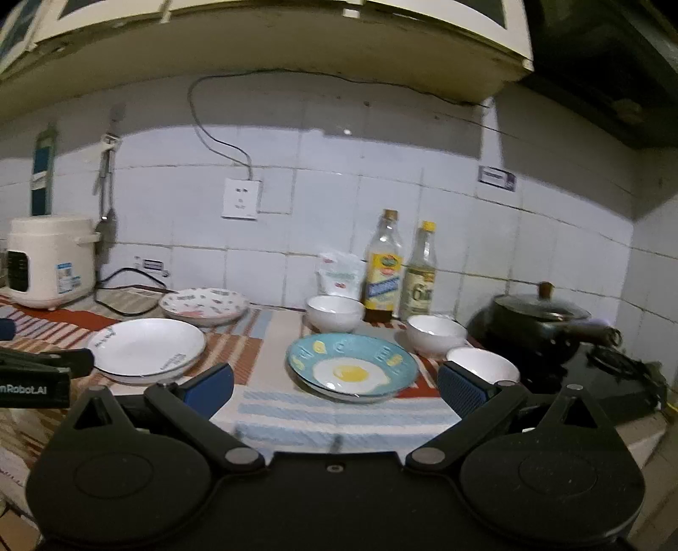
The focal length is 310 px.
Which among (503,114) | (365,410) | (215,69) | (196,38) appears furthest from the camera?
(503,114)

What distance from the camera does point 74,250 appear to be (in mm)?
547

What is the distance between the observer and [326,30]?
42.6cm

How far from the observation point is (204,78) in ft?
2.016

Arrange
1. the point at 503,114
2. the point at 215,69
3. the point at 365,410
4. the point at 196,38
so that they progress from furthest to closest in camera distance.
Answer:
the point at 503,114 > the point at 215,69 > the point at 196,38 > the point at 365,410

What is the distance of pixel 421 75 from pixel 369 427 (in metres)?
0.708

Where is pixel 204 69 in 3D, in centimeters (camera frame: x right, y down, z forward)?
(-32.4, -55.9, 59.0)

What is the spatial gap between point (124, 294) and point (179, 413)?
79.2 centimetres

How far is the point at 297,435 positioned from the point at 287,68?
75.8 cm

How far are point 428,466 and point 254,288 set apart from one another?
0.751 metres

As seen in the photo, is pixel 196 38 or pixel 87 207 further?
pixel 87 207

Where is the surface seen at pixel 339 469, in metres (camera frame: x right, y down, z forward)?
(0.001, 0.035, 0.056)

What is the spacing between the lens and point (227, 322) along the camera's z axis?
24.58 inches

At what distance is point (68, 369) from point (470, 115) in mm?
910

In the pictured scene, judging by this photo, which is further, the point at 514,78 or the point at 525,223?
the point at 525,223

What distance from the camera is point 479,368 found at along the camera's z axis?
46.9 cm

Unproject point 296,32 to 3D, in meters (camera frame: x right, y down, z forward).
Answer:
(-0.071, -0.489, 0.438)

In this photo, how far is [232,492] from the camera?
47mm

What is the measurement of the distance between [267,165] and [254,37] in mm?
311

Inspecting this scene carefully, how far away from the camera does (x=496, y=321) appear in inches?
25.57

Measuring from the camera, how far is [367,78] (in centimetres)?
63.7

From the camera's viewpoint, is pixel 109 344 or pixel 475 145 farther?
pixel 475 145

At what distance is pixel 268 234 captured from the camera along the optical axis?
73.7 centimetres
